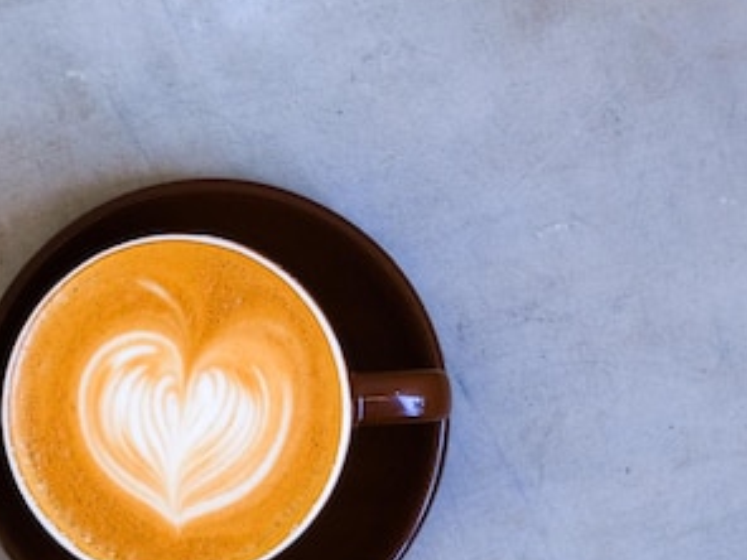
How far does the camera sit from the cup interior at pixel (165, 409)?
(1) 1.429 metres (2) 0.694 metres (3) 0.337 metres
(2)
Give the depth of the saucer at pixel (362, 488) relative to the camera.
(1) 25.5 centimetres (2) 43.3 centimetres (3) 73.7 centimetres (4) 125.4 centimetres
(3)
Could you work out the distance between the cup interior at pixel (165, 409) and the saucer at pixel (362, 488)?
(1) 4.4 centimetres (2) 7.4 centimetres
(2)
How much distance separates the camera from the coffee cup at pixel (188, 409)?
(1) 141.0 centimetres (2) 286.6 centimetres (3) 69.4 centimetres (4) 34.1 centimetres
(3)
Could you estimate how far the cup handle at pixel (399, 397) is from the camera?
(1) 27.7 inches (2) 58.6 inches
(1)
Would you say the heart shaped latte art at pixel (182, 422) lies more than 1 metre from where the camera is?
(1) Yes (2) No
(2)
